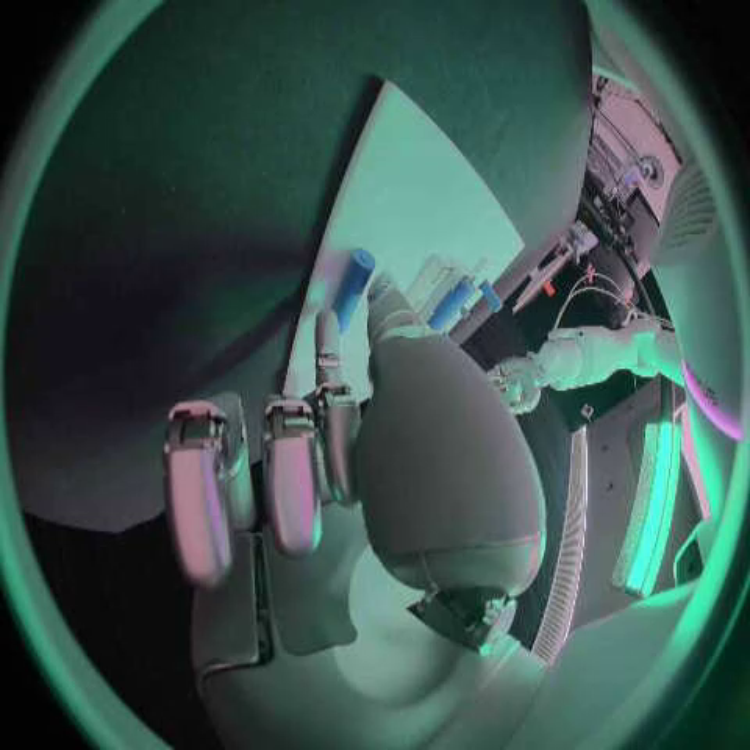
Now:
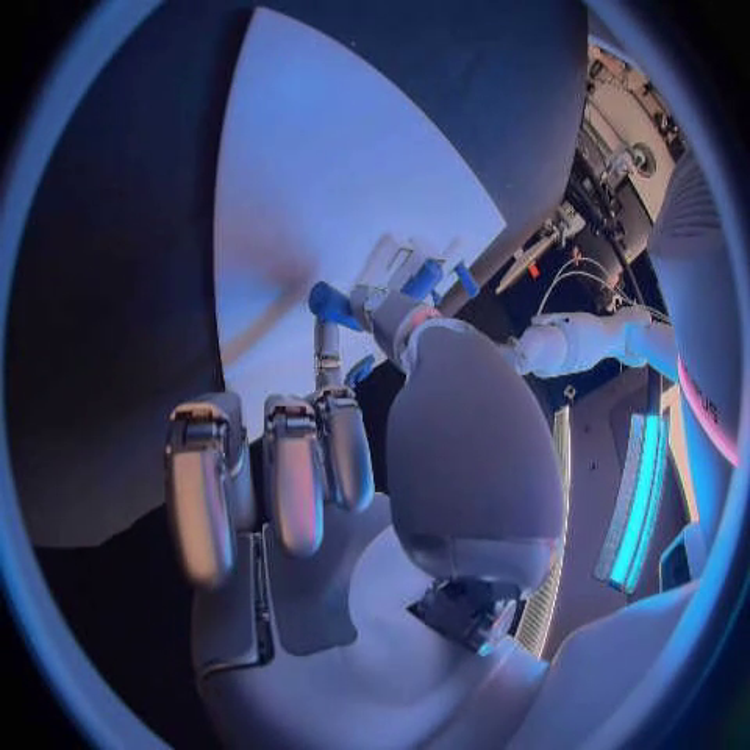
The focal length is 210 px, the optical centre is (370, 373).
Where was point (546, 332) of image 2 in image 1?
[562, 345]
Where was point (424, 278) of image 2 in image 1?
[460, 293]
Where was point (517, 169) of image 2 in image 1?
[534, 195]
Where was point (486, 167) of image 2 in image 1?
[509, 197]
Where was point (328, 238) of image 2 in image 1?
[393, 254]
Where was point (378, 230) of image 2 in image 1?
[427, 250]
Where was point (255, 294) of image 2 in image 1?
[332, 295]
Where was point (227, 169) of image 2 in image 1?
[338, 189]
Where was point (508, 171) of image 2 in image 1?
[526, 197]
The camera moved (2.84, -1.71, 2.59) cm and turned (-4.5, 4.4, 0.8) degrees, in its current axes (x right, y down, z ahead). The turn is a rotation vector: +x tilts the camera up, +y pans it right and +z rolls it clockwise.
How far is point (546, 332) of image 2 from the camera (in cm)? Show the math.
In image 1: (562, 345)
Lens distortion: too large to triangulate
Depth by eye ≈ 34.6 cm
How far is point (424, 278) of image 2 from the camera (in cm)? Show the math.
In image 1: (460, 293)
Lens distortion: too large to triangulate
Depth by eye ≈ 17.2 cm
